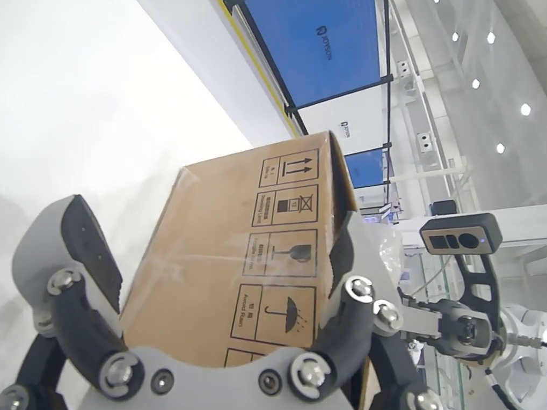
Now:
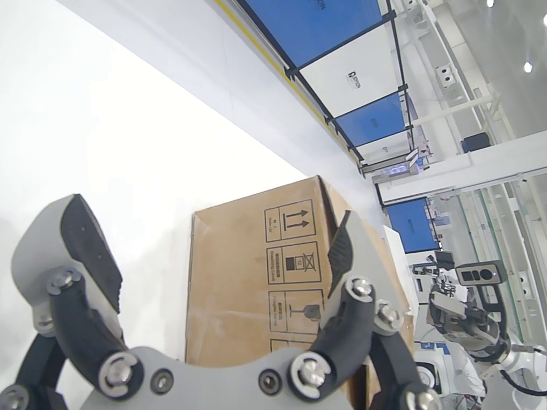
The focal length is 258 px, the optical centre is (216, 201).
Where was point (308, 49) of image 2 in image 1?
[308, 92]
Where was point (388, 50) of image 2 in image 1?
[380, 108]
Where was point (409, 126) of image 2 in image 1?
[387, 181]
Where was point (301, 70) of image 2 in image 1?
[299, 110]
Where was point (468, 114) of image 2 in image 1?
[440, 180]
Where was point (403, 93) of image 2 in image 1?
[386, 150]
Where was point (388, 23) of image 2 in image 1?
[384, 84]
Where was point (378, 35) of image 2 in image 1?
[374, 93]
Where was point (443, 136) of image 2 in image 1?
[414, 197]
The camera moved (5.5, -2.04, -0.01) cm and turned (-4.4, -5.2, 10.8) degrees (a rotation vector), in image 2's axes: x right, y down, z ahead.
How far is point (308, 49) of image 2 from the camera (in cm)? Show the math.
Match in image 1: (308, 92)
Lens distortion: small
With the camera's turn undone = (308, 92) rotated by (4.4, 5.2, -10.8) degrees = (313, 45)
Disparity in x = 313 - 308 = 5 px, too small to triangulate
Depth ≈ 269.6 cm
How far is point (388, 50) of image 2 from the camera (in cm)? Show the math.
Match in image 1: (380, 108)
Lens distortion: too large to triangulate
Depth ≈ 275.0 cm
